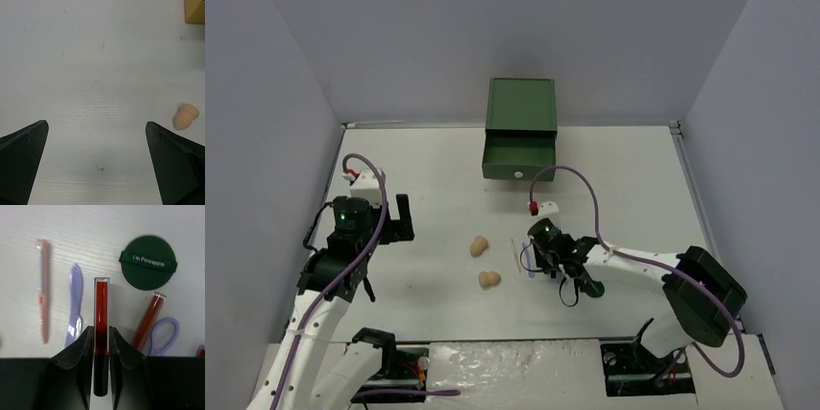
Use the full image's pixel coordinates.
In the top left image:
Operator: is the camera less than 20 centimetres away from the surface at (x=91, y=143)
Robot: no
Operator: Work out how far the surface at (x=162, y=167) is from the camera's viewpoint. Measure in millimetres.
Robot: It's about 109 millimetres away.
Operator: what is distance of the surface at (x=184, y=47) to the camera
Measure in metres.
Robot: 0.393 metres, roughly.
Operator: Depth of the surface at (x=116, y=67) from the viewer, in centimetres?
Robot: The camera is 38.0 centimetres from the surface at (x=116, y=67).
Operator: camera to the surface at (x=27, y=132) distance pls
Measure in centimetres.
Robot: I'd estimate 11.1 centimetres.
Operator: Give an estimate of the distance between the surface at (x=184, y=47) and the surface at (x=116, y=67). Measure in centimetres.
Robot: Estimated: 16.9 centimetres.
